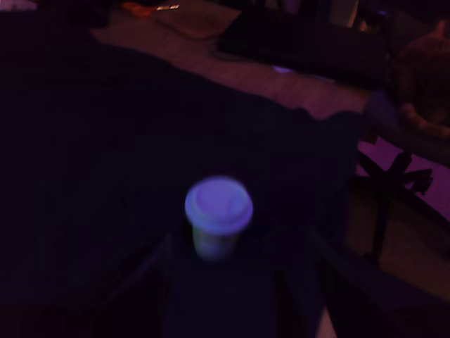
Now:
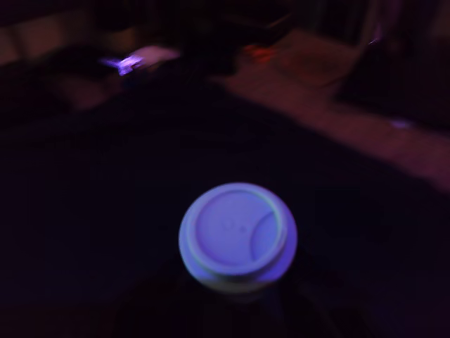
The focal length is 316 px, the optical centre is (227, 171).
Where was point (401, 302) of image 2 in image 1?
[273, 218]
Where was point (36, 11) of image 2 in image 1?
out of view
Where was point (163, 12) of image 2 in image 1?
out of view
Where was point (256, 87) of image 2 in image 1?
[131, 37]
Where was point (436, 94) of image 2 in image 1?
[315, 42]
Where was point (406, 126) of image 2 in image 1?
[287, 71]
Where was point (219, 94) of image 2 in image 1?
[81, 37]
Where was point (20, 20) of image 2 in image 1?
out of view
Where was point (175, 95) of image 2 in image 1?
[24, 37]
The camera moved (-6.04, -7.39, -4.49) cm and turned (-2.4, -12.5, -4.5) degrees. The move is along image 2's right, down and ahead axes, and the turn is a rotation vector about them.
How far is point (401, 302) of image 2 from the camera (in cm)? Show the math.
In image 1: (273, 218)
Lens distortion: small
Corrected for the turn = (273, 218) rotated by (2.4, 12.5, 4.5) degrees = (343, 213)
Shift in y = 213 - 302 = -89 px
Pixels from centre = 213 - 171 = 42 px
Depth = (focal length * move down - pixels from centre * move ahead) / shift = (316 * (-7.39) - 42 * (-4.49)) / (-89) = (-2335.24 - (-188.58)) / (-89) = -2146.66 / (-89) = 24.1 cm
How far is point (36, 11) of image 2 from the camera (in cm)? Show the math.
In image 1: out of view, so can't triangulate
Depth by eye: about 39.1 cm
